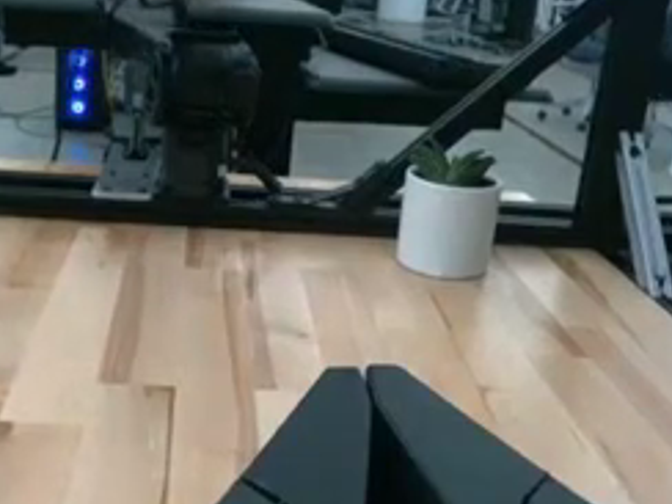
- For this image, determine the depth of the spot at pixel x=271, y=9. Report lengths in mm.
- About 1134 millimetres from the camera.
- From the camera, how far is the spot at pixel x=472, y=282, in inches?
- Roughly 27.5 inches.
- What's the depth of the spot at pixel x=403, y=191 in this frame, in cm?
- Maybe 77.9 centimetres.
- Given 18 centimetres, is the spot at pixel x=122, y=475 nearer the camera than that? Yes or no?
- no
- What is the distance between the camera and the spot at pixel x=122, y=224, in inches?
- About 28.9 inches from the camera.
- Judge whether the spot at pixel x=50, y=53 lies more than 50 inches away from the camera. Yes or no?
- no
